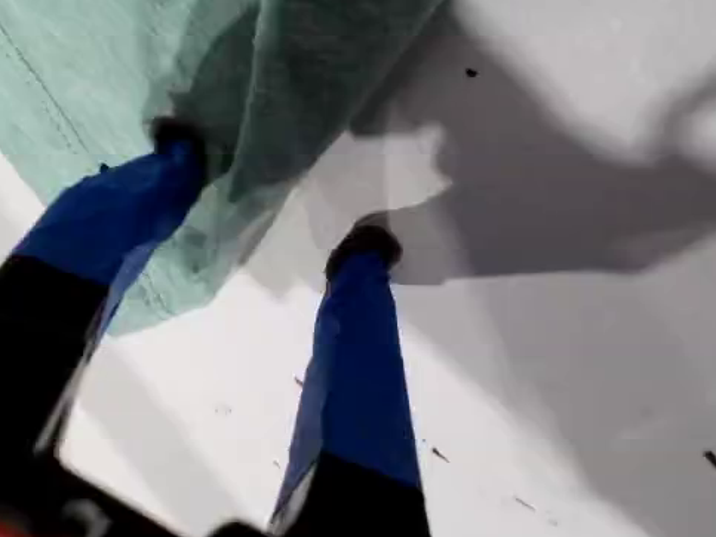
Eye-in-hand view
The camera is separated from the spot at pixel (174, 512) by 0.251 m.
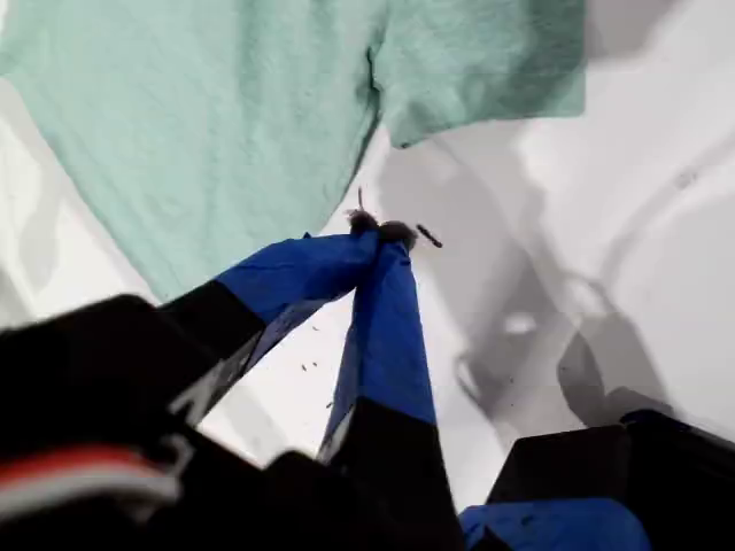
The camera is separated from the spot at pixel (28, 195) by 0.423 m.
